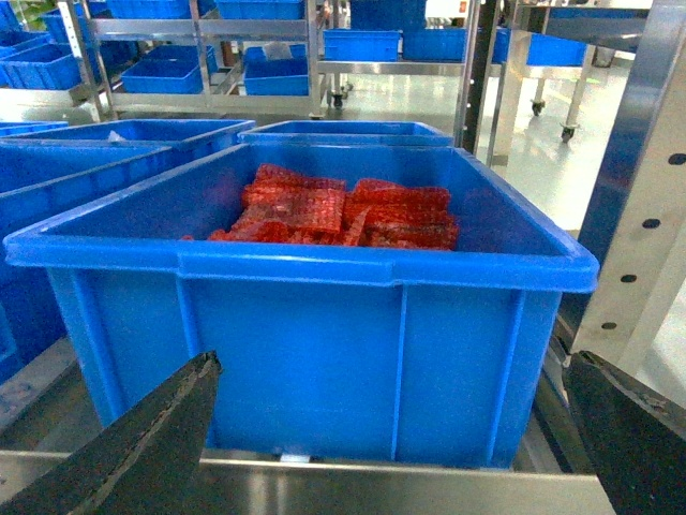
The side of the gripper that the blue crate at (397,354) is on is the right.
